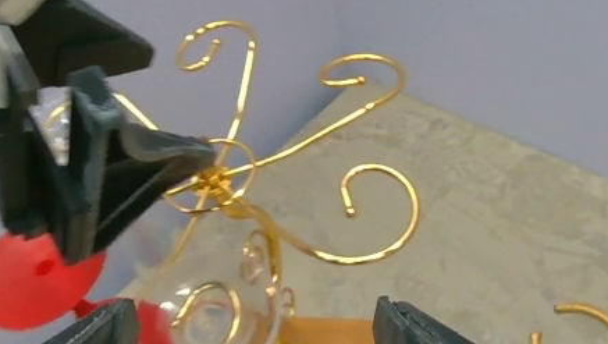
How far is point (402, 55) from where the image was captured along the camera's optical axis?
775 mm

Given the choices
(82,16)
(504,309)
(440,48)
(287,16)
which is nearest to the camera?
(82,16)

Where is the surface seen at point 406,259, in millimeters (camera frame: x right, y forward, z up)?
(108, 648, -93)

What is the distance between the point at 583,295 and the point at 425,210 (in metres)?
0.182

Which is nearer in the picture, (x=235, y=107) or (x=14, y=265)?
(x=14, y=265)

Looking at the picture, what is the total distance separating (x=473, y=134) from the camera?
2.436ft

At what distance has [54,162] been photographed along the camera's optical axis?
8.49 inches

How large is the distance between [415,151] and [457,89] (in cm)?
8.8

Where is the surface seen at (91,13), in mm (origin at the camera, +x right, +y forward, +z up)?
(-91, 252, 67)

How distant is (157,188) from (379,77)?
0.608 metres

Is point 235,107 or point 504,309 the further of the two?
point 235,107

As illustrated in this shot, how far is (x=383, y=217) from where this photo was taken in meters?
0.692

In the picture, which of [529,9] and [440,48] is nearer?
[529,9]

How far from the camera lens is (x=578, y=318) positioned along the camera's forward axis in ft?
1.851

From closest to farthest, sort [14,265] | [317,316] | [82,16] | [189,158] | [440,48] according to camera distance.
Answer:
[82,16] → [189,158] → [14,265] → [317,316] → [440,48]

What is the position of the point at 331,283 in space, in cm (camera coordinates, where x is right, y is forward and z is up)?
(2.9, 65.1, -12.0)

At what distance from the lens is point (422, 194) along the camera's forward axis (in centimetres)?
70.1

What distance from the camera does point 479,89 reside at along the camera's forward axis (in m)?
0.714

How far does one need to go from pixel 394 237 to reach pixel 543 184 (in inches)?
6.69

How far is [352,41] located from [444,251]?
1.084ft

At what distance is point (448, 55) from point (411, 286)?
27.3 cm

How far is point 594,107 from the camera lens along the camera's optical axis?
61.3 cm

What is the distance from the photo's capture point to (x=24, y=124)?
19.3cm
